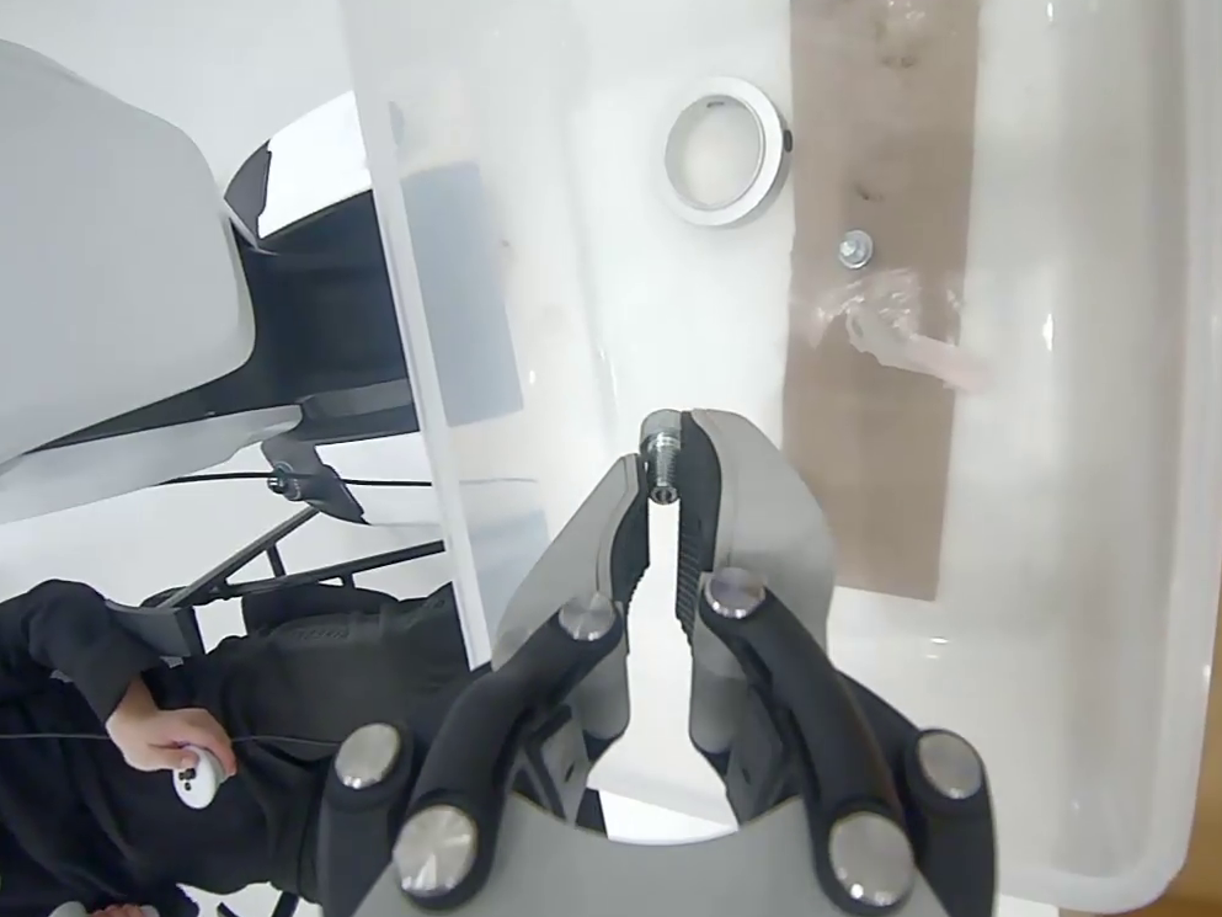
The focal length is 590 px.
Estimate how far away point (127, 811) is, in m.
0.70
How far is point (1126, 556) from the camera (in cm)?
19.0
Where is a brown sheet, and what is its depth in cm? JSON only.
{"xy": [886, 473], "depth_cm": 22.5}
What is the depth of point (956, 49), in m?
0.18
